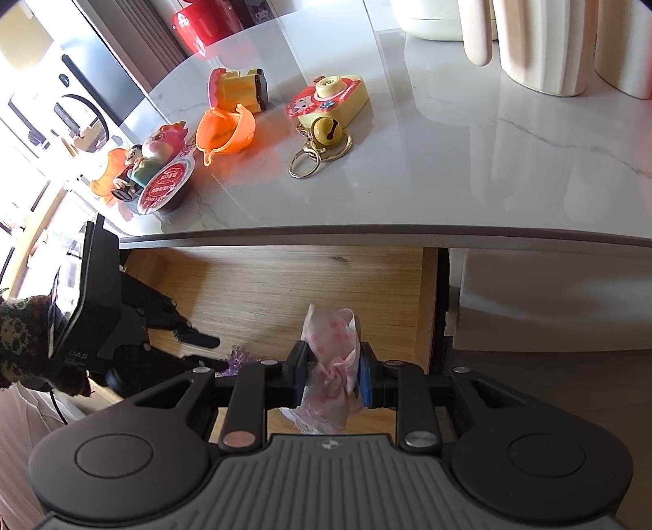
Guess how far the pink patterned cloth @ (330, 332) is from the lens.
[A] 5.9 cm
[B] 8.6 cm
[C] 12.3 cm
C

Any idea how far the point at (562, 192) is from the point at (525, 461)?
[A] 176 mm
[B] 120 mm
B

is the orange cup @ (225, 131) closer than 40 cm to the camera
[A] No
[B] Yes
B

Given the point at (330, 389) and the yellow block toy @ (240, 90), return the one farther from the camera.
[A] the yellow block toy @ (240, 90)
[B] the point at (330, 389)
A

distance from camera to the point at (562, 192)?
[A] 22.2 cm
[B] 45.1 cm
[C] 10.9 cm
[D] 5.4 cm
C

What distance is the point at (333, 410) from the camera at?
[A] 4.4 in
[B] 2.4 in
A

